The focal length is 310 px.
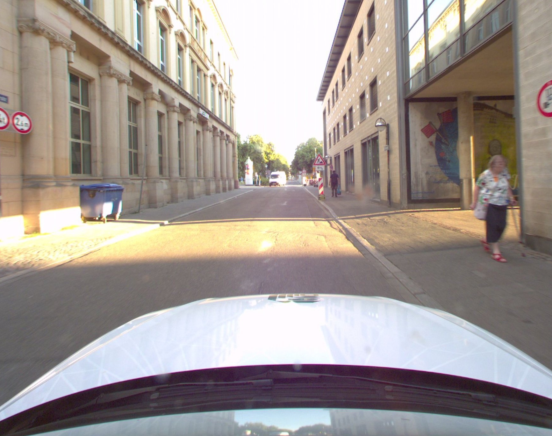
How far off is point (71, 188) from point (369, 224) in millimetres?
9475

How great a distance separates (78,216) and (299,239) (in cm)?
757

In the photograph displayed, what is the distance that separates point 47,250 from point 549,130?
10.3 metres

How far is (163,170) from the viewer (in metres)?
18.9

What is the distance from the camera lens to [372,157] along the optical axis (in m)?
15.6

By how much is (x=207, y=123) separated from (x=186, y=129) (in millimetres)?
4692

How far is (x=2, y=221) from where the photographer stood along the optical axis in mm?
8130

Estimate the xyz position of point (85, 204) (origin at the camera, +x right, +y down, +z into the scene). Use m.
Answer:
(-6.54, -0.49, 10.95)

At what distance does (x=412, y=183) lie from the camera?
1134 centimetres

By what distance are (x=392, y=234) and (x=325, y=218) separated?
13.7ft

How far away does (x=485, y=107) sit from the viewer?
10968 millimetres

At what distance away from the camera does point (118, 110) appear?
12.9 m

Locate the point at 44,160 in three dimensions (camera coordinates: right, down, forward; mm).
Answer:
(-6642, -1646, 9033)

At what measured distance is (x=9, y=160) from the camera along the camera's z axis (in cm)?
849

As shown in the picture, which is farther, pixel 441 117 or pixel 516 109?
pixel 441 117

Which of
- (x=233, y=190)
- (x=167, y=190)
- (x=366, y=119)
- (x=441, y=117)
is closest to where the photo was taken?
(x=441, y=117)

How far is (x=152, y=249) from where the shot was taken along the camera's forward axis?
7457 millimetres

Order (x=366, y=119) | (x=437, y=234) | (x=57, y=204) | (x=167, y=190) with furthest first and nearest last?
1. (x=167, y=190)
2. (x=366, y=119)
3. (x=57, y=204)
4. (x=437, y=234)

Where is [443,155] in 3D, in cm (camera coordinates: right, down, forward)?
(638, -235, 1132)

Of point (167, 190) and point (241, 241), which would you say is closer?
point (241, 241)

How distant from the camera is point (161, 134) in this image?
18.6m

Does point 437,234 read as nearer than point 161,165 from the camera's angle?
Yes

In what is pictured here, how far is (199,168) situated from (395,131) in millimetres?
18101
